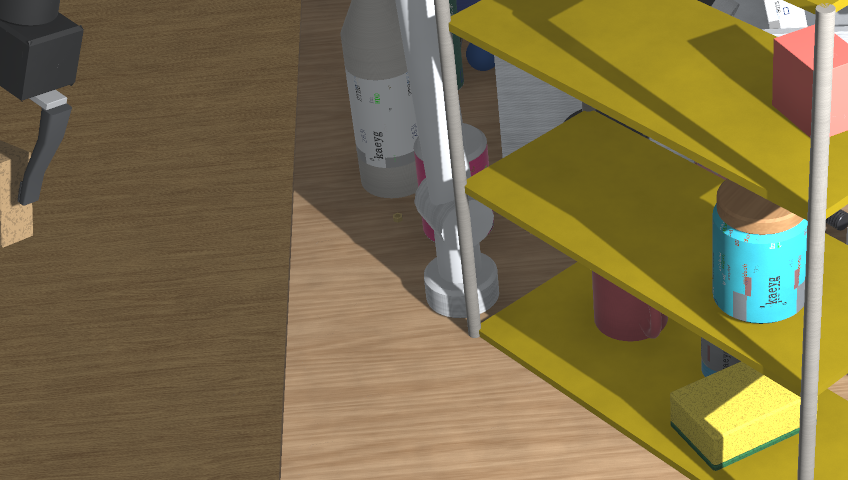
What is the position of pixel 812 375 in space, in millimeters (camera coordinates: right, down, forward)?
(295, 103, 1428)

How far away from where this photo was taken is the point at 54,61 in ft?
4.83

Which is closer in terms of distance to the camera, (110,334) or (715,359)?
(715,359)

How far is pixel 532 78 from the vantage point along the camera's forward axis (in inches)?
76.11

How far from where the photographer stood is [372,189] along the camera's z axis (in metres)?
2.01

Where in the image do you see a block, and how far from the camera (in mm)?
[799,80], 1406 mm

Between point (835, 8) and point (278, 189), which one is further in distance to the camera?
point (278, 189)

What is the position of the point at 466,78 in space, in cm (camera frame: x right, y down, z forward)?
(4.9, -18.7, 217.9)

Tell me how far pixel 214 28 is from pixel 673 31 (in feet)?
7.95

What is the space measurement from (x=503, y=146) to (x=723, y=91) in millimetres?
531

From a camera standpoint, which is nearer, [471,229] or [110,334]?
[471,229]

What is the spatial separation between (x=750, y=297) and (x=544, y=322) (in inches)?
13.65

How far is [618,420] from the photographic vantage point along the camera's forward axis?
1.69 m

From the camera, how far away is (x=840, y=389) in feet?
5.61

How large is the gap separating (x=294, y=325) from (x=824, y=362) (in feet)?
1.91

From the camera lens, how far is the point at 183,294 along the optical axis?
3192mm

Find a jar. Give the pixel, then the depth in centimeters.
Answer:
(757, 256), 147.0 centimeters

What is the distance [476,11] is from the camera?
1.61m

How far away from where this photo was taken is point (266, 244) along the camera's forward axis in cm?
328.1
